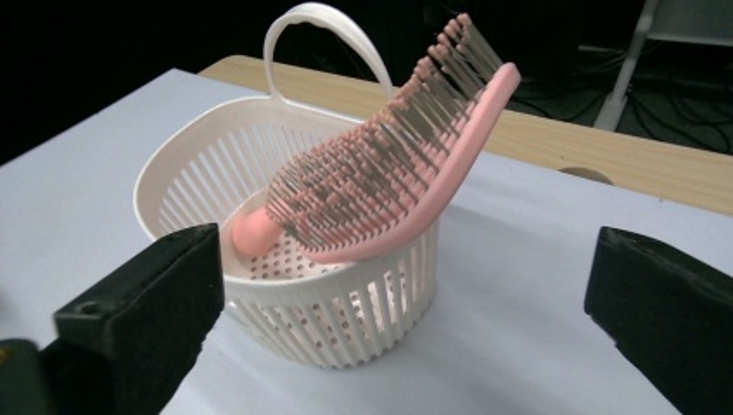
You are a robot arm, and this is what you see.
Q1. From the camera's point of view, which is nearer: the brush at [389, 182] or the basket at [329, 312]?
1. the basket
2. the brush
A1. 2.

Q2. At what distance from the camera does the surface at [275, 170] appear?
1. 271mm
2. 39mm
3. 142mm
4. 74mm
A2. 1.

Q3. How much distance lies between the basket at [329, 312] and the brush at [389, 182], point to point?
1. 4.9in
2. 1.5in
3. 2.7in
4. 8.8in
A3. 3.

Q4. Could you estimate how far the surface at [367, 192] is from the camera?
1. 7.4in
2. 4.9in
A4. 2.

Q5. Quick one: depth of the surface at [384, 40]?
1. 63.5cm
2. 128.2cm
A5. 2.

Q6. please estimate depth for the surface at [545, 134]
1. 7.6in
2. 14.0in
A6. 2.

